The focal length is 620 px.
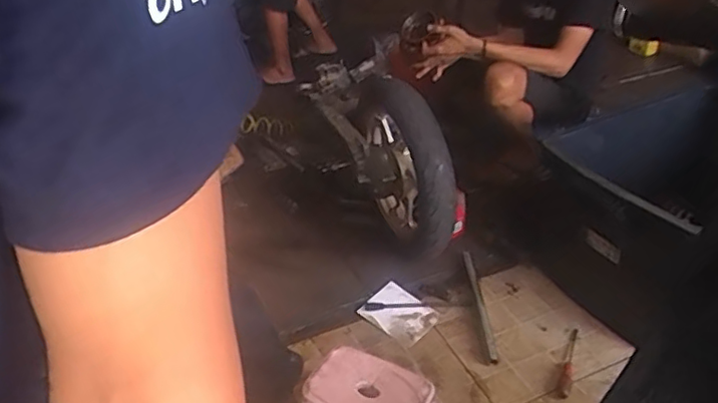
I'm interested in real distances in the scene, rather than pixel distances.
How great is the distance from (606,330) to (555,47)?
0.890 meters

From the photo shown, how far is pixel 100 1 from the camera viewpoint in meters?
0.180

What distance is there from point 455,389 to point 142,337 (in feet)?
4.326

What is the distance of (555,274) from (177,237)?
1.620m

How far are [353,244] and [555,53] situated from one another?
2.846ft

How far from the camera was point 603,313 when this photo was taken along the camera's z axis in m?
1.536

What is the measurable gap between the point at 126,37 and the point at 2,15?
33 millimetres

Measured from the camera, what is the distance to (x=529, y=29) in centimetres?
205.1

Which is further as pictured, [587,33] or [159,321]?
[587,33]

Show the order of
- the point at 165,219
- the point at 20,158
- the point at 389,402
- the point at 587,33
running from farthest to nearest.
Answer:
the point at 587,33 → the point at 389,402 → the point at 165,219 → the point at 20,158

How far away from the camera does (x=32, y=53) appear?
0.584 ft

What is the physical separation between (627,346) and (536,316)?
0.731 feet

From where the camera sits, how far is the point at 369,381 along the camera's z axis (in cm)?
131.9

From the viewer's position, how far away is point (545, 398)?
140.6 centimetres

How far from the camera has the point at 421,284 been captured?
1.740 metres

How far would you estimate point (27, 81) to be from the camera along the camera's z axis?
0.593 feet

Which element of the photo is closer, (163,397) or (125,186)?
(125,186)

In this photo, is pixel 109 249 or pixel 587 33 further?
pixel 587 33

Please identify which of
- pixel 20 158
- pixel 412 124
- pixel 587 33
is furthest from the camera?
pixel 587 33

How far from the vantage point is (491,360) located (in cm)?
149.7

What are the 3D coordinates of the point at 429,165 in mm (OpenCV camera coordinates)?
(167, -84, 1468)

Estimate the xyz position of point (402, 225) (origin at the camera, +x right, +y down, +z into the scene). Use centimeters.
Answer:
(12.8, 6.9, 182.7)

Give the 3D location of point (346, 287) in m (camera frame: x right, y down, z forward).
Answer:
(-0.034, 0.236, 1.710)
